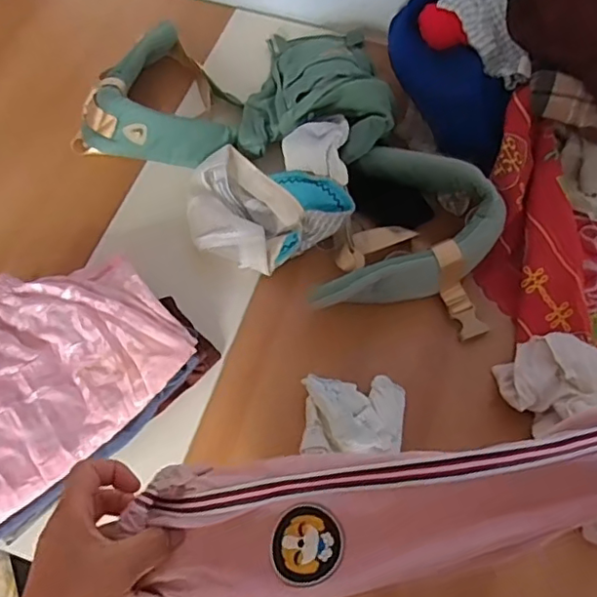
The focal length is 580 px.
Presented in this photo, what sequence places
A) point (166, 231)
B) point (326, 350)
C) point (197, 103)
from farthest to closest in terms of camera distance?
1. point (197, 103)
2. point (166, 231)
3. point (326, 350)

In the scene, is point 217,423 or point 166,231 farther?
point 166,231

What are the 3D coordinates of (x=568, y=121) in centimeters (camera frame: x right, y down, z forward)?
(30.4, -19.9, 65.8)

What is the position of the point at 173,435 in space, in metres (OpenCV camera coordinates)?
(-0.145, 0.159, 0.678)

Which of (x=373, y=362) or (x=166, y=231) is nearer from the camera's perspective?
(x=373, y=362)

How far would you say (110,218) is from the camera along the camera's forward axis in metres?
0.730

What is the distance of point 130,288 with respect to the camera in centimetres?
60.6

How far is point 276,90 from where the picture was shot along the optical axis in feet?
2.526

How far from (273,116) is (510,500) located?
563 millimetres

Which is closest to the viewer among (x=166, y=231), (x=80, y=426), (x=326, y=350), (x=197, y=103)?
(x=80, y=426)

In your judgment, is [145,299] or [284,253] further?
[284,253]

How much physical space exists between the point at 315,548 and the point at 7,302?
42.4cm

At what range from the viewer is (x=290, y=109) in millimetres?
718

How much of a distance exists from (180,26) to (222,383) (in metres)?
0.563

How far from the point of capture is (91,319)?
1.943 ft

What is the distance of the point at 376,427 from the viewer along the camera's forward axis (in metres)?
0.564

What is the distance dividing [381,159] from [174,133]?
0.251 metres

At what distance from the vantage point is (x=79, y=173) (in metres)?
0.744

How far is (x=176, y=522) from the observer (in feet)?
1.260

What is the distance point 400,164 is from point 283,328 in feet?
0.794

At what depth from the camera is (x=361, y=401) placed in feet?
1.904

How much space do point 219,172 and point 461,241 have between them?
0.288m

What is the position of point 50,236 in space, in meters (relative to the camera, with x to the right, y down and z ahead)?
(-0.304, -0.076, 0.716)
